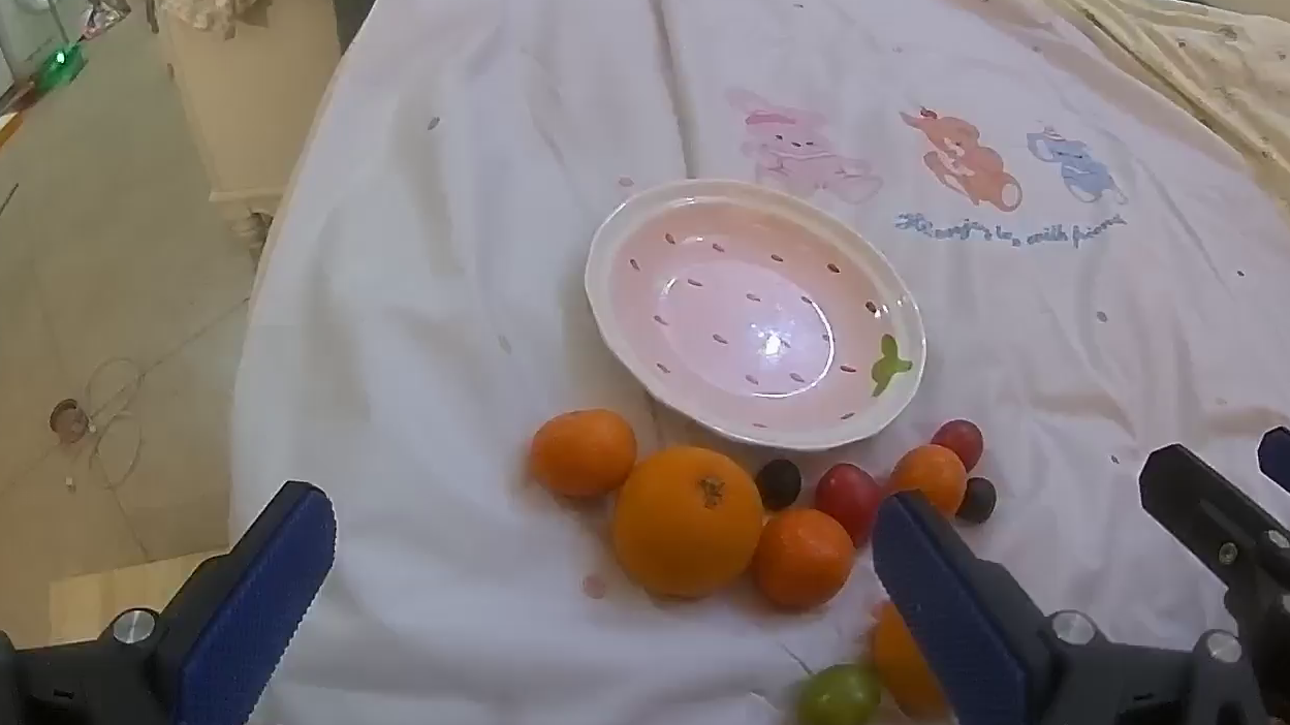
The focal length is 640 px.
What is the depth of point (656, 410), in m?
0.308
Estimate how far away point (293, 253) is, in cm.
37.0
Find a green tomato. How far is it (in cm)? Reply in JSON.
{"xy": [841, 696], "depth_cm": 19.2}
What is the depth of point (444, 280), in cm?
32.5
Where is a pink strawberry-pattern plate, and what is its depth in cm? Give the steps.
Pixel: (754, 314)
Opposite edges: (599, 228), (911, 399)
Apparent span = sqrt((911 - 599)**2 + (399 - 228)**2) = 356 px
Actual span ~ 19.9 cm
Distance from the camera = focal length * actual span / apparent span = 640 * 19.9 / 356 = 35.8 cm
